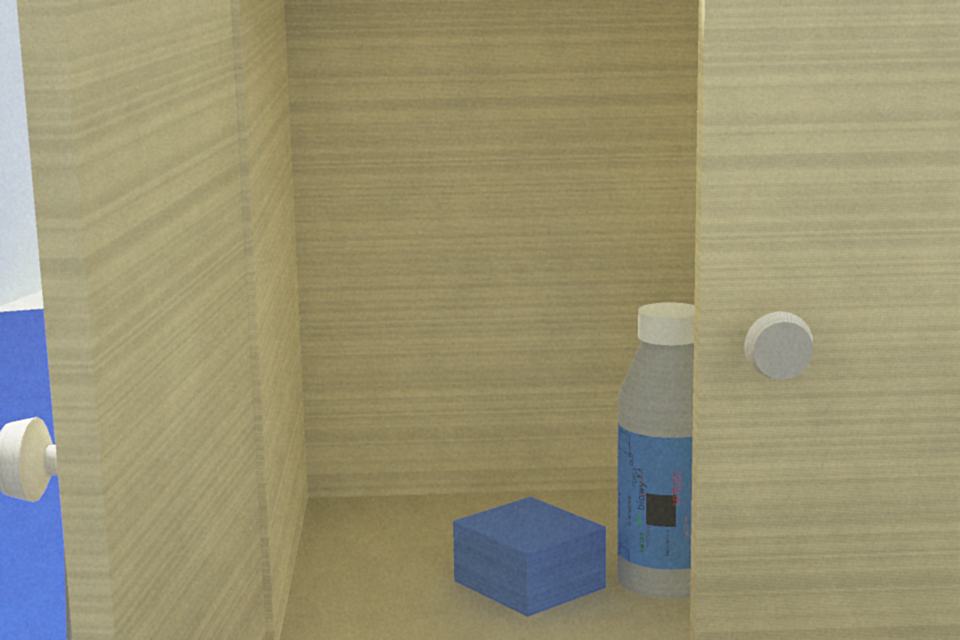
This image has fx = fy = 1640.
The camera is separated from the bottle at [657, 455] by 76 centimeters.
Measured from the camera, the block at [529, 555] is 76 centimeters away.
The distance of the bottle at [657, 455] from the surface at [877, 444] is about 11 centimeters.
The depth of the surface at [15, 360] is 466 centimeters.
